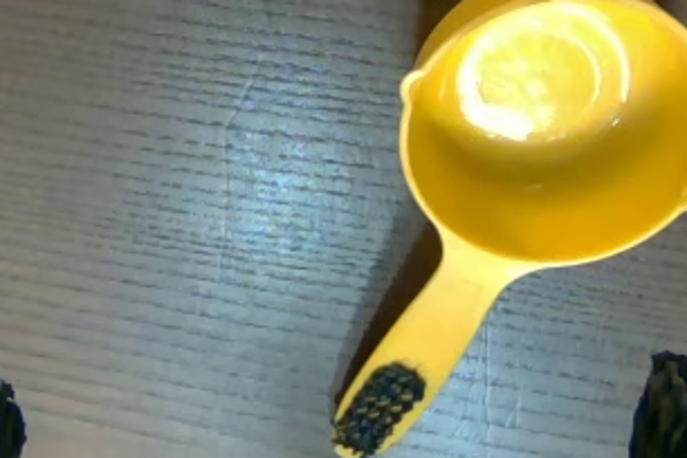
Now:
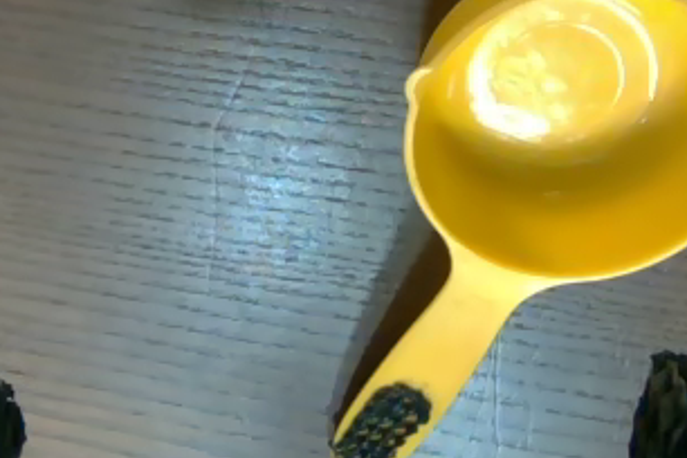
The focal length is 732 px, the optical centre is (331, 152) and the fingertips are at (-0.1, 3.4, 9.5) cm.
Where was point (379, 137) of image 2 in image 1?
[377, 135]
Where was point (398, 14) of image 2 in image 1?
[395, 23]
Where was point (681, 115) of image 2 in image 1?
[650, 115]
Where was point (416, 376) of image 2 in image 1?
[411, 356]
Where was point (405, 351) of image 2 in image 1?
[400, 333]
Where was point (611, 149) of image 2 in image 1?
[588, 146]
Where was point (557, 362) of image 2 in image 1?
[543, 345]
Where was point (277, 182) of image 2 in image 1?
[283, 177]
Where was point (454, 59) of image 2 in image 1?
[445, 64]
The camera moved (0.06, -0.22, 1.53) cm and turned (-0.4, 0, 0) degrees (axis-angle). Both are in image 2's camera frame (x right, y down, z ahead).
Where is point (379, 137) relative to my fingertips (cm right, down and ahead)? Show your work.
In image 1: (377, 135)
Lens distortion: small
With the camera's turn undone = (377, 135) rotated by (0.4, 0, 0) degrees = (377, 130)
Parallax in y = 130 - 137 = -7 px, too small to triangulate
Depth ~ 17.0 cm
Right of the camera = (x - centre x) * depth / focal length = (379 - 331) * 17.0 / 732 = 1.1 cm
Down from the camera = (y - centre y) * depth / focal length = (137 - 152) * 17.0 / 732 = -0.3 cm
Offset = (right, down, depth) - fingertips = (1.1, -0.3, 17.0) - (-0.1, 3.4, 9.5) = (1.2, -3.7, 7.5) cm
If I closed now, would that point be between the fingertips? no
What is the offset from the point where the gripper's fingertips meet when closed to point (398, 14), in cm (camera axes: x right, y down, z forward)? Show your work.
In image 1: (395, 23)
Lens distortion: small
With the camera's turn undone = (395, 23) rotated by (0.4, 0, 0) degrees = (395, 18)
Parallax in y = 18 - 14 = 4 px, too small to triangulate
Depth ~ 15.9 cm
Right of the camera = (x - centre x) * depth / focal length = (398 - 331) * 15.9 / 732 = 1.5 cm
Down from the camera = (y - centre y) * depth / focal length = (14 - 152) * 15.9 / 732 = -3.0 cm
Offset = (right, down, depth) - fingertips = (1.5, -3.0, 15.9) - (-0.1, 3.4, 9.5) = (1.6, -6.4, 6.4) cm
If I closed now, would that point be between the fingertips? no
